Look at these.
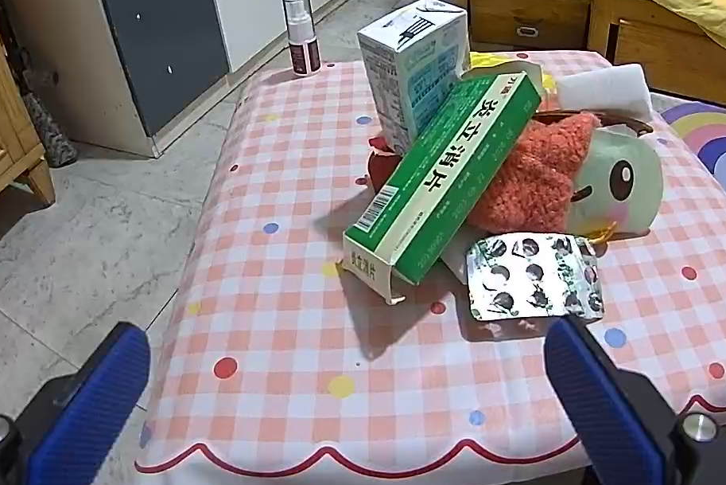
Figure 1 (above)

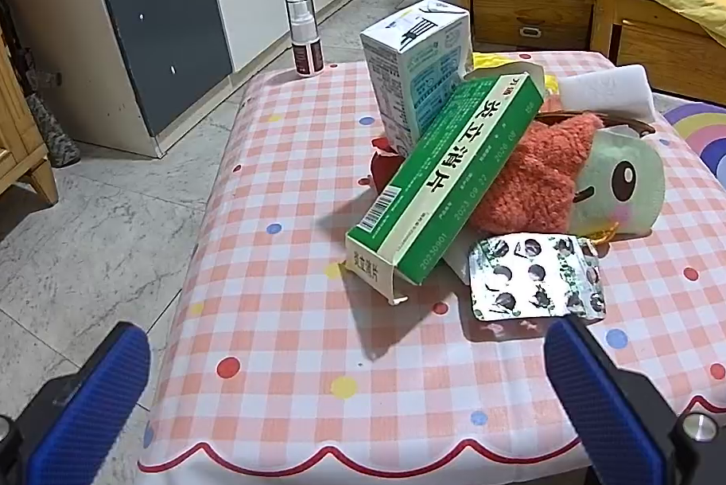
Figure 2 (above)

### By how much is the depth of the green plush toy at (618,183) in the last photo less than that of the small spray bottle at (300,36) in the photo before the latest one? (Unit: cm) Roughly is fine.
24

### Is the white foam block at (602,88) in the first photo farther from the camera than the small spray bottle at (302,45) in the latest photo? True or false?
false

